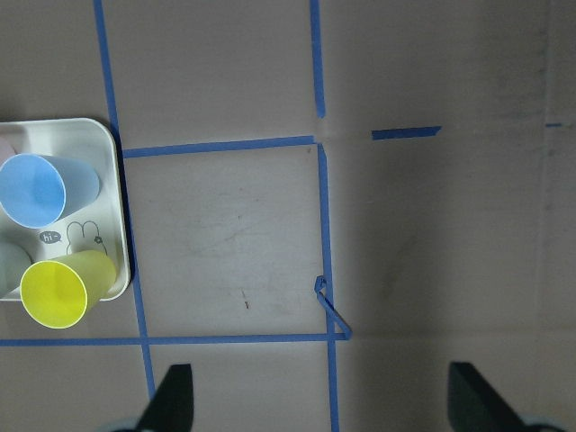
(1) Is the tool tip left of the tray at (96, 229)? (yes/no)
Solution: no
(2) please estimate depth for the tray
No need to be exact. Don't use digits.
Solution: fifty-one centimetres
